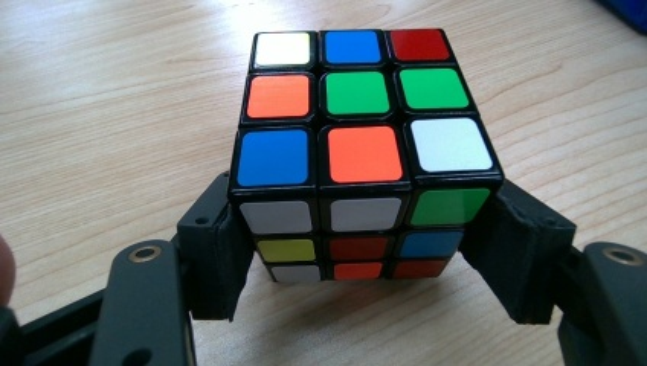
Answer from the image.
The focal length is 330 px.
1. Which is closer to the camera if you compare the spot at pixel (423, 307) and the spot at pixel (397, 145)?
the spot at pixel (397, 145)
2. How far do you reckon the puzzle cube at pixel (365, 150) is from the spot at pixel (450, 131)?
~1.9 centimeters
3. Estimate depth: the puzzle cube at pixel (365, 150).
~6.9 centimeters
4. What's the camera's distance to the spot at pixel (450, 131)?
~7.0 centimeters
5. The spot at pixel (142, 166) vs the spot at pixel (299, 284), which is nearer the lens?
the spot at pixel (299, 284)
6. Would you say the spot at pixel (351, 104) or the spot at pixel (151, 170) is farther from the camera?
the spot at pixel (151, 170)
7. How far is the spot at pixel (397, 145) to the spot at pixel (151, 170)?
~11.5 centimeters
